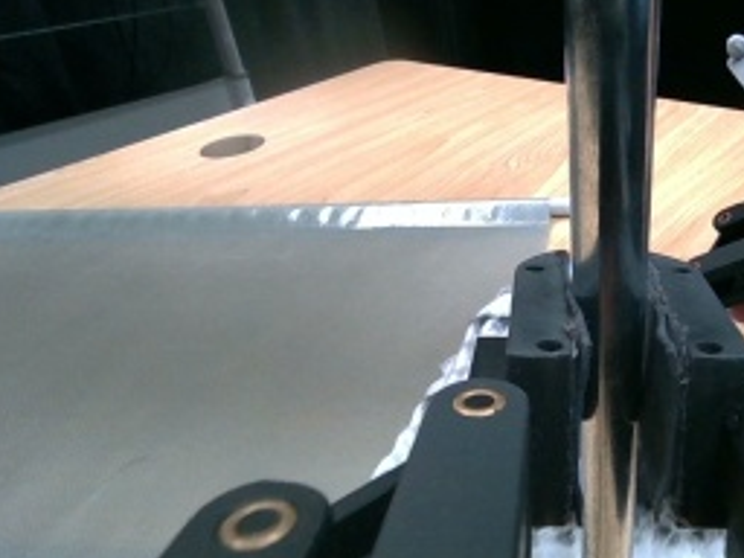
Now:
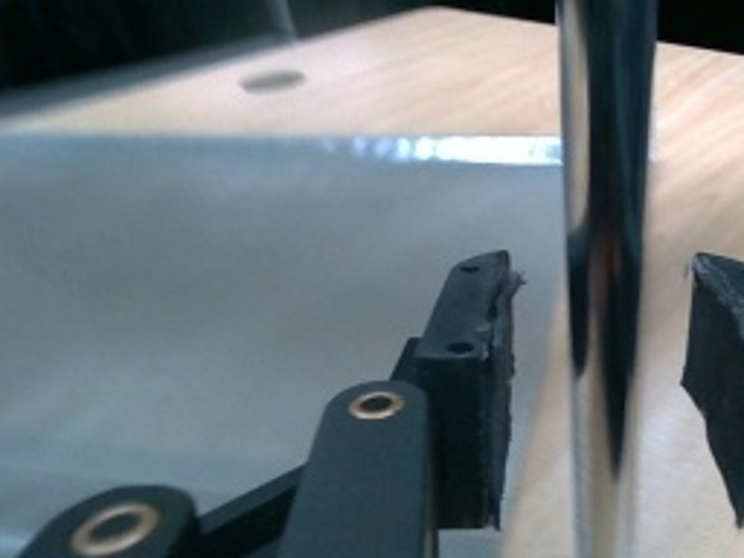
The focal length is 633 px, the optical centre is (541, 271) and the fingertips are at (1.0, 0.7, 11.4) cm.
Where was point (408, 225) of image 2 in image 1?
[381, 294]
